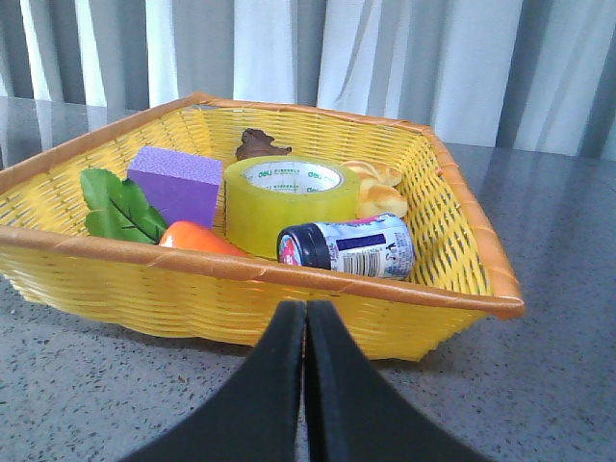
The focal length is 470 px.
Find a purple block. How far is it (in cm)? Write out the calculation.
Location: (176, 183)
Endpoints: (134, 181), (217, 195)
Span in pixels = sqrt((217 - 134)**2 + (195 - 181)**2) = 84 px
Actual span ~ 5.5 cm
Distance = focal length * actual span / span in pixels = 470 * 5.5 / 84 = 30.8 cm
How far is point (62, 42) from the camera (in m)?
0.745
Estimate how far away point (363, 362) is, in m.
0.084
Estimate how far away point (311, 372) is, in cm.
9.5
